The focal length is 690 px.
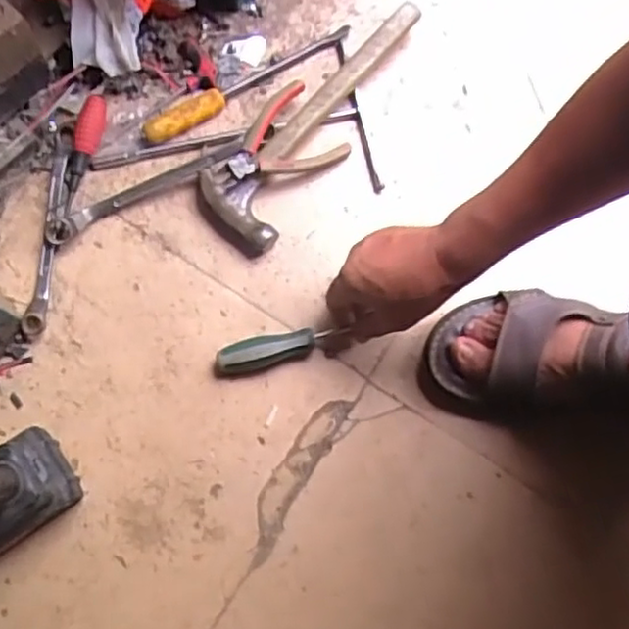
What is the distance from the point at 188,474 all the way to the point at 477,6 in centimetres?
62.3

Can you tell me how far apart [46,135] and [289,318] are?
32.9cm

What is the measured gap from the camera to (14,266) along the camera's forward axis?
68.3 cm

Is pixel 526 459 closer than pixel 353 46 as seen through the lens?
Yes

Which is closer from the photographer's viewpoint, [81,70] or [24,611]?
[24,611]

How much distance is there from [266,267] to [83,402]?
226 mm

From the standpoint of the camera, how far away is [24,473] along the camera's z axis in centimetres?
55.2

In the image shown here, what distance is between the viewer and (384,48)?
2.468 ft

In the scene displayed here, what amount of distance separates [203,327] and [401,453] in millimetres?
226

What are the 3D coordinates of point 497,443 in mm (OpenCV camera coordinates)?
(171, 121, 674)

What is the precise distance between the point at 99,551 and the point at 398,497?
281 mm

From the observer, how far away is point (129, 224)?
27.52 inches

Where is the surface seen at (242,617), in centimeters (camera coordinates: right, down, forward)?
(-6.6, 27.2, 62.4)

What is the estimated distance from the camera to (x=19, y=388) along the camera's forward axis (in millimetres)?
652

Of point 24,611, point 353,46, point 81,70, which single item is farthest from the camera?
point 353,46

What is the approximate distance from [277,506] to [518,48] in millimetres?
582

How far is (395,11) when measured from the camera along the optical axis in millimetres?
759

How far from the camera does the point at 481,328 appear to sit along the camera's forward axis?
664 mm

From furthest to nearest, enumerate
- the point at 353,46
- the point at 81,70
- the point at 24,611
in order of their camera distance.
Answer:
1. the point at 353,46
2. the point at 81,70
3. the point at 24,611

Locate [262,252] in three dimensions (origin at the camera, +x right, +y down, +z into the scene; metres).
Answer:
(-0.054, -0.064, 0.696)

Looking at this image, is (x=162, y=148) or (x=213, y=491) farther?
(x=162, y=148)

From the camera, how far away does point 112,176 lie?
712 millimetres

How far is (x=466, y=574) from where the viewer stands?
646 millimetres
